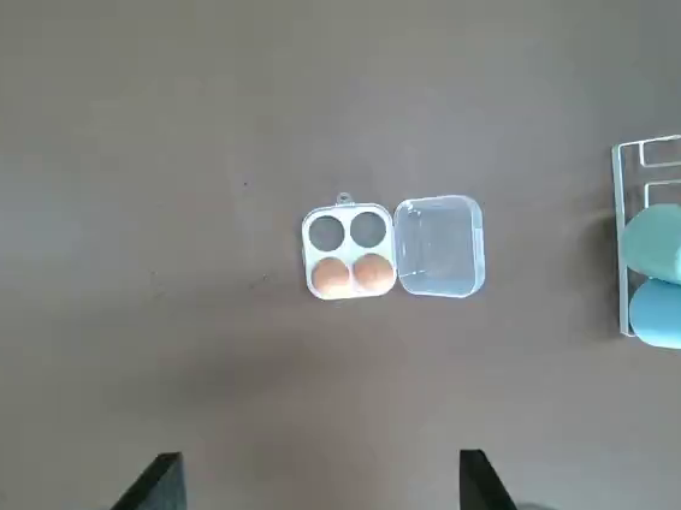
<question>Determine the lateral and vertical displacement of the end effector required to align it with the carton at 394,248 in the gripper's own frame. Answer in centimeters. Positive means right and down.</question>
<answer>5, -6</answer>
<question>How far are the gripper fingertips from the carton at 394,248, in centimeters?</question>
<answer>39</answer>
